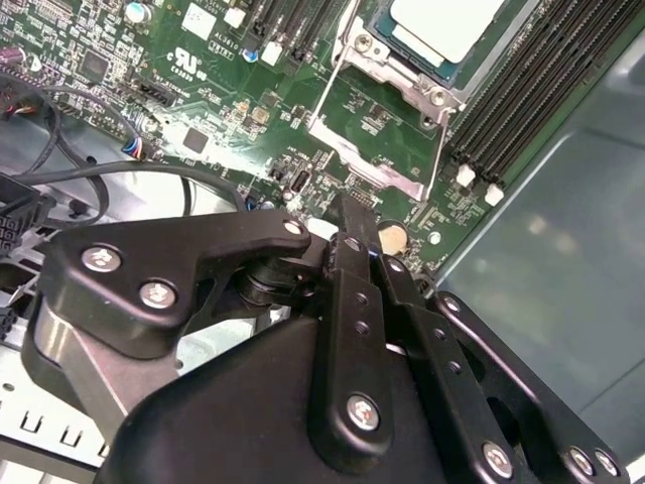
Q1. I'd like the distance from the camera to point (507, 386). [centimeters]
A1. 10.1

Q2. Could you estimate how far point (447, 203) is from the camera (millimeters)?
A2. 235

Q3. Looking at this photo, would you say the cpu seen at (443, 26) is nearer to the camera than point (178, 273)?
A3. Nope

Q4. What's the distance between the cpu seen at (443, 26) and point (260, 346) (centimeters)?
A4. 17.9

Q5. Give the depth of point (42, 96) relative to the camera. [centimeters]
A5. 19.5

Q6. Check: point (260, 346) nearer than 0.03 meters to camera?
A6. Nope

